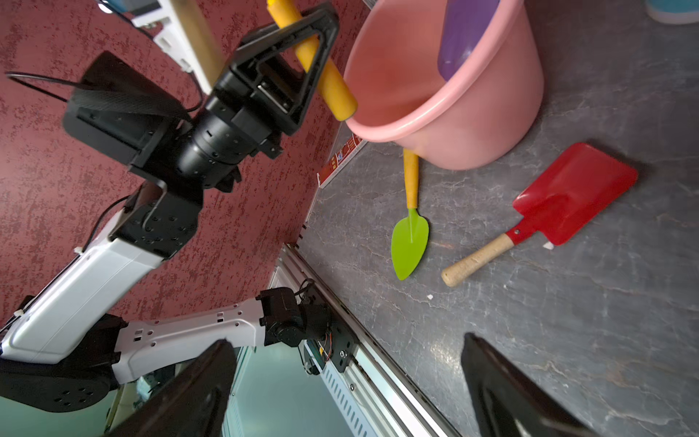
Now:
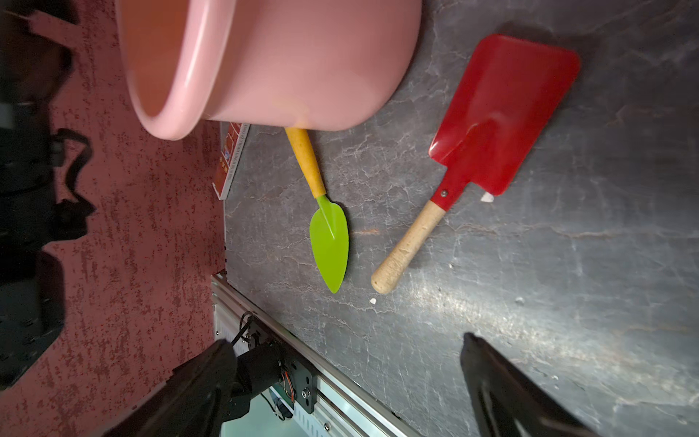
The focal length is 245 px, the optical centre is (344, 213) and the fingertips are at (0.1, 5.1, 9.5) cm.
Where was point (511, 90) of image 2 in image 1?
[585, 180]
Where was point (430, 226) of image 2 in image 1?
[499, 251]
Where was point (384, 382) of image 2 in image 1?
[419, 361]
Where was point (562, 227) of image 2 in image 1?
[600, 280]
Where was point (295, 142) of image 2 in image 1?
[409, 164]
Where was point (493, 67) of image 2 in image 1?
[577, 162]
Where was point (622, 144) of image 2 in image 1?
[656, 236]
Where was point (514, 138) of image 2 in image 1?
[579, 211]
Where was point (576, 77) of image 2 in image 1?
[634, 186]
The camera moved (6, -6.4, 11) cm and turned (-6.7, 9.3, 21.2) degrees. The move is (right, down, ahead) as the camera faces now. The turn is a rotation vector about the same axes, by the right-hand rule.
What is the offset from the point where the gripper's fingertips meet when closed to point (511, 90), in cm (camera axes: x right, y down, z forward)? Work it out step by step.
Match in image 1: (585, 180)
Lens distortion: small, but non-square pixels can throw off triangulation
Depth by eye ~ 17.1 cm
Right of the camera ~ 11.7 cm
Down from the camera ~ -8.1 cm
From the fingertips = (right, down, depth) - fingertips = (11.7, -8.1, 17.1) - (0.1, 5.1, 9.5) = (11.6, -13.2, 7.6) cm
Between the fingers? no
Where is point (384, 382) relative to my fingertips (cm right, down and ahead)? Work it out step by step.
Match in image 1: (419, 361)
Lens distortion: small
Without the rotation = (419, 361) rotated by (6.7, -9.3, -21.2) degrees = (413, 293)
Parallax in y = 293 - 382 = -89 px
Pixels from centre = 293 - 213 = 80 px
Depth = (focal length * move down - pixels from centre * move ahead) / parallax = (245 * (-6.4) - 80 * 11) / (-89) = (-1568 - 880) / (-89) = -2448 / (-89) = 27.5 cm
Right of the camera ~ 4.5 cm
Down from the camera ~ 17.6 cm
From the fingertips = (right, down, depth) - fingertips = (4.5, 17.6, 27.5) - (0.1, 5.1, 9.5) = (4.4, 12.5, 18.0) cm
Between the fingers? no
